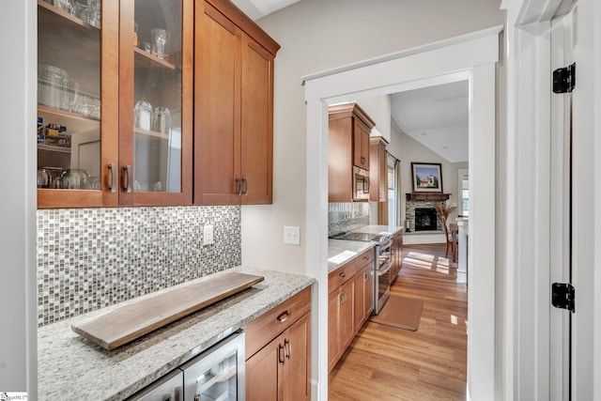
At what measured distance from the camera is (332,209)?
3.75 metres

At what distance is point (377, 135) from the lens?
15.1 ft

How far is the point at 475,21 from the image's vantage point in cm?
136

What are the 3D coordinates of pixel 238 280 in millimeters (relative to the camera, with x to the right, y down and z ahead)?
(-352, 457, 1572)

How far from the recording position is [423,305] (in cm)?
369

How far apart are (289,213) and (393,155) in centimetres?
629

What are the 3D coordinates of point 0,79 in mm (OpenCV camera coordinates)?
(-509, -205, 465)

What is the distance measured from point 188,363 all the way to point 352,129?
2.83 meters

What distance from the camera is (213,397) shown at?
1074 mm

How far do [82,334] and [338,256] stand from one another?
6.08ft

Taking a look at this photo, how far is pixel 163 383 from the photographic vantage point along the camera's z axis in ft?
2.83

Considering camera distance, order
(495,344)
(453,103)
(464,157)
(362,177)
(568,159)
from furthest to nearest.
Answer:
(464,157) > (453,103) > (362,177) > (495,344) > (568,159)

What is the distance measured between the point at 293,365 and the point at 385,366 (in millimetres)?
1195

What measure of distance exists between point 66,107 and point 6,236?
2.32ft

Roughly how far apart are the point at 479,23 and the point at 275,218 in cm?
156

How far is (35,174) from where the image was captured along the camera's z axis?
0.51m

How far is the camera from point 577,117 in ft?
3.20

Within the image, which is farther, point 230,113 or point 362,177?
point 362,177

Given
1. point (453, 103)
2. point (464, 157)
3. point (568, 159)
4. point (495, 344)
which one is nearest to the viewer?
point (568, 159)

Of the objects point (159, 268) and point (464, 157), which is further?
point (464, 157)

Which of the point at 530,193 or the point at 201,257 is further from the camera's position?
the point at 201,257

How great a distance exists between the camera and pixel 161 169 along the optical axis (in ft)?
4.14

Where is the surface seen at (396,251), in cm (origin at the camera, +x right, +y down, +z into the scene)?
(161, 85, 459)
